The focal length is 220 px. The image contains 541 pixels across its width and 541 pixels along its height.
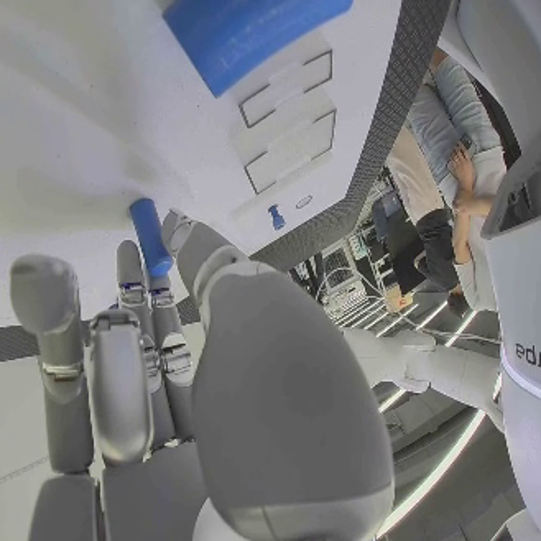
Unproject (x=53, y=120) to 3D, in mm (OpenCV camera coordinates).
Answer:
(-78, -52, 52)

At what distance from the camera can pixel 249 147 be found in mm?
138

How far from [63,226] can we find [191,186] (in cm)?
8.9

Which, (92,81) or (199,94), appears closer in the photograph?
(92,81)

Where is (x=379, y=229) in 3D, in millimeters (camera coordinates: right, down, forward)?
(972, -305, 1898)

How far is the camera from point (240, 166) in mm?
163

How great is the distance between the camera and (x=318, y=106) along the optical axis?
0.130 meters

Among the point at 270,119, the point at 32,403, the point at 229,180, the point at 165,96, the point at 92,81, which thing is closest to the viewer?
the point at 92,81

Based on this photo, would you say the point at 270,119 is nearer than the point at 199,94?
No

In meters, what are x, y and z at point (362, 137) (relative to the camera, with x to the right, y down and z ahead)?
(0.104, -0.115, 0.223)

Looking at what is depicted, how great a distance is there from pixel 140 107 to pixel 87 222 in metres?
0.065

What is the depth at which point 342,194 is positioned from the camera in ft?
1.149

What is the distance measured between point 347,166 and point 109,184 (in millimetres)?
259

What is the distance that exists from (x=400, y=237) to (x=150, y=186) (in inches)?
105.38

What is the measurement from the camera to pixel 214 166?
14.8 centimetres

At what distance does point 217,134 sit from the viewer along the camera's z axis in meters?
0.126

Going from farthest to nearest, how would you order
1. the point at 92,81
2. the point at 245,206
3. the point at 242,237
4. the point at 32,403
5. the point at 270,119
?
the point at 32,403 → the point at 242,237 → the point at 245,206 → the point at 270,119 → the point at 92,81

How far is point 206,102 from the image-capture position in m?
0.103

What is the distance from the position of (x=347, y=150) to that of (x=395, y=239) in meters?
2.464

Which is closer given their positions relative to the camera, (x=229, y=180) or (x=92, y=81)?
(x=92, y=81)

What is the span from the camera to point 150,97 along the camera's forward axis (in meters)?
0.082

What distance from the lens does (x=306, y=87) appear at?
0.382 ft

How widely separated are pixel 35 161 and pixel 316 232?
473 mm
